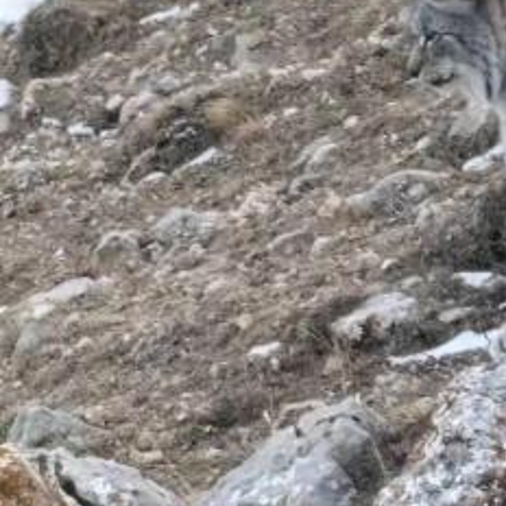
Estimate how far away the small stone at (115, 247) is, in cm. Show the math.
Endpoints: (94, 249), (141, 249)
Real size ~ 32.1 cm
Size in the image = 141 - 94 = 47 px
Focal length ~ 1810 px
Depth = focal length * real size / size in the image = 1810 * 32.1 / 47 = 1236.2 cm
